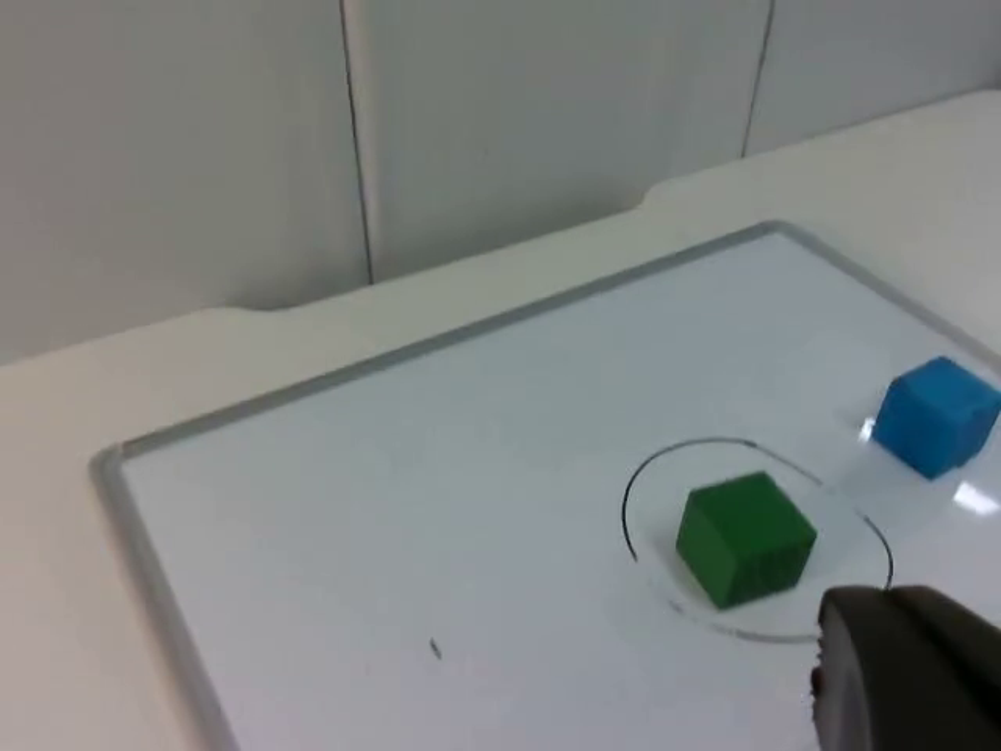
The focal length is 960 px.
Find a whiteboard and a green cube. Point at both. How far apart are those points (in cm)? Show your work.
Whiteboard: pixel (383, 556), depth ≈ 54.7 cm
Green cube: pixel (745, 540), depth ≈ 49.6 cm
Difference in the image plane ≈ 19.4 cm
Depth difference = 54.7 - 49.6 = 5.1 cm
Straight-line distance = √(difference in the image plane² + depth difference²) = √(19.4² + 5.1²) = 20.1 cm
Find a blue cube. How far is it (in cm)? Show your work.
Position in the image: (936, 418)
Edge pixels: (905, 464), (966, 369)
Span in pixels = √((966 - 905)² + (464 - 369)²) = 113 px
True span ≈ 6.9 cm
Distance from the camera = focal length × true span / span in pixels = 960 × 6.9 / 113 = 58.6 cm
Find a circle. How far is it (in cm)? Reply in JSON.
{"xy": [850, 554], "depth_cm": 55.4}
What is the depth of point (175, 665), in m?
0.494
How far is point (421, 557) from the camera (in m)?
0.547
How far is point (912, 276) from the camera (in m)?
0.791
